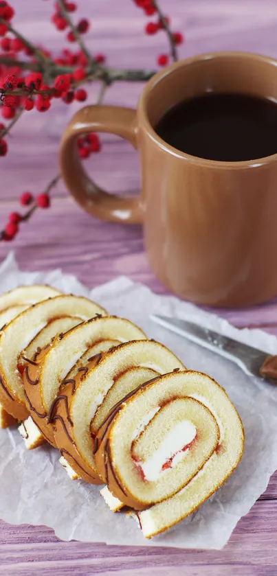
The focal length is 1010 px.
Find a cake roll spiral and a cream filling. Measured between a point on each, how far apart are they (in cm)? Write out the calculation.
Cake roll spiral: pixel (169, 447), depth ≈ 46.1 cm
Cream filling: pixel (168, 450), depth ≈ 46.1 cm
Offset across the image ≈ 0.1 cm
Depth offset = 46.1 − 46.1 = 0.0 cm
Straight-line distance = √(offset across the image² + depth offset²) = √(0.1² + 0.0²) = 0.1 cm
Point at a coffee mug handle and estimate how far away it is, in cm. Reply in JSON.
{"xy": [78, 171], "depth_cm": 56.3}
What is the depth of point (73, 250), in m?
0.606
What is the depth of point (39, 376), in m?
0.471
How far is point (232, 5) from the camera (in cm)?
72.6
